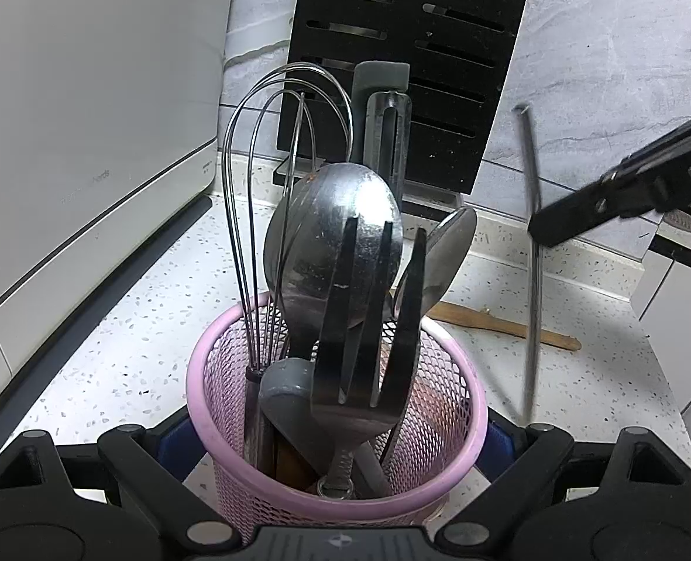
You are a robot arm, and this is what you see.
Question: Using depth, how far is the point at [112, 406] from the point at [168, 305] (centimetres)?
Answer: 9.3

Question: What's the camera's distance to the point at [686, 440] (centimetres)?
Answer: 25.7

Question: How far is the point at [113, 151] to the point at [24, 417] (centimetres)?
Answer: 16.9

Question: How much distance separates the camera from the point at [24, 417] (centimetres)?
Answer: 18.9

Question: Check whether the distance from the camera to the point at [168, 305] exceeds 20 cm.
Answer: yes

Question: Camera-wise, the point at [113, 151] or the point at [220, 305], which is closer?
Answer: point at [113, 151]

